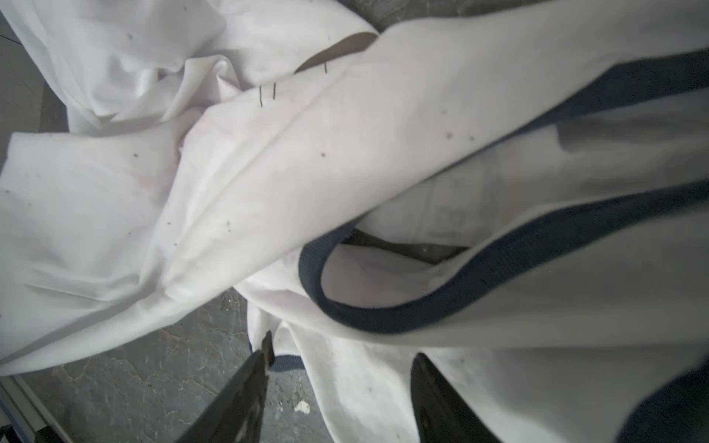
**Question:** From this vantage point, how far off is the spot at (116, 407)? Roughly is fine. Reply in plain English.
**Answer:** Roughly 263 millimetres from the viewpoint.

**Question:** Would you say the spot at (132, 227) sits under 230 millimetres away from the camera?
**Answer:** Yes.

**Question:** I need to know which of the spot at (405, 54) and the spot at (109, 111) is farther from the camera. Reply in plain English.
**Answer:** The farther one is the spot at (109, 111).

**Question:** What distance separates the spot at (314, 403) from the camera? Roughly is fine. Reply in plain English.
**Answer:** Estimated at 167 millimetres.

